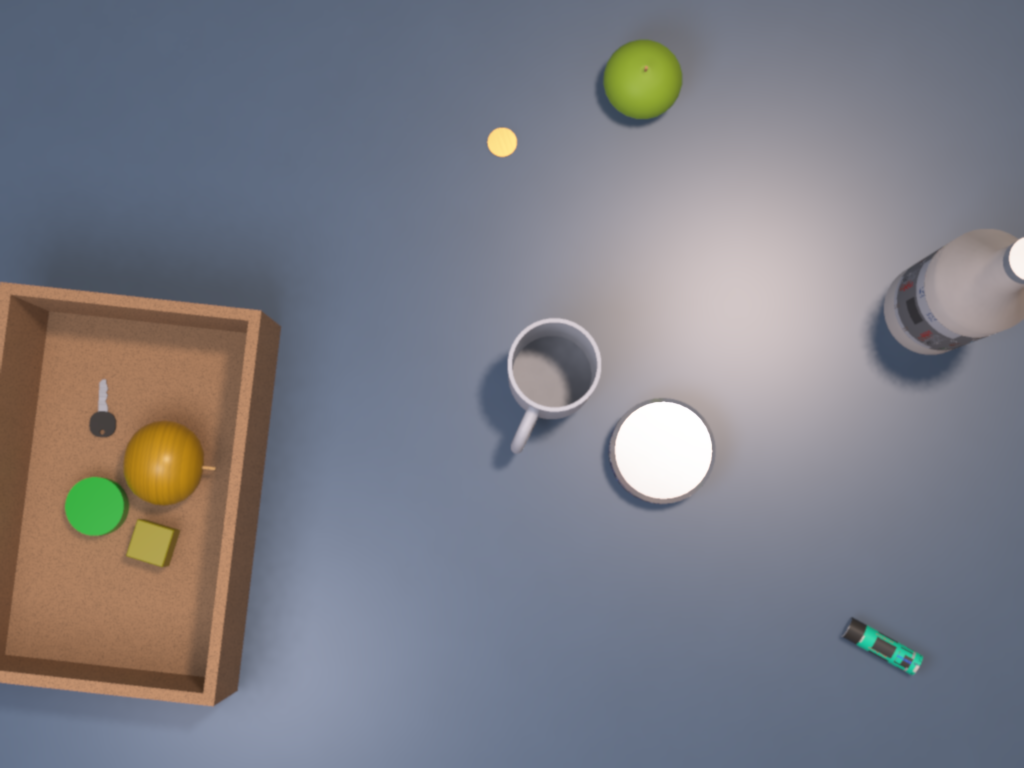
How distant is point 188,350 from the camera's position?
4.966 ft

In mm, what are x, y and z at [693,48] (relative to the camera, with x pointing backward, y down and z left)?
(-1533, -280, -151)

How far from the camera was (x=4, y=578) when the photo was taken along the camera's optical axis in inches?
57.85

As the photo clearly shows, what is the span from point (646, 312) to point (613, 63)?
0.672 feet

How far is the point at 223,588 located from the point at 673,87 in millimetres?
534

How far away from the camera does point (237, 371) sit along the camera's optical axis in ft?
4.961

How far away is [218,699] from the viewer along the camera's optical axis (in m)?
1.398

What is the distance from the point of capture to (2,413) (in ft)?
4.636

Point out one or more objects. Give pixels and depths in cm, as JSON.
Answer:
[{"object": "block", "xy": [153, 543], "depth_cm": 147.2}, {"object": "bottle", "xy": [958, 293], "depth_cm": 131.0}]

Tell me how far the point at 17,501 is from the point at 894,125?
78.3cm

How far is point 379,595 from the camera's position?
1502 millimetres

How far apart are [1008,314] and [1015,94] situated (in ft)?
0.985

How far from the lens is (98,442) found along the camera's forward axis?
4.949ft

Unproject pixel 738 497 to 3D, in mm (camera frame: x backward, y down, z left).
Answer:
(-1507, 93, -186)

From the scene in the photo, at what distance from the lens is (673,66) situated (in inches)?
58.31
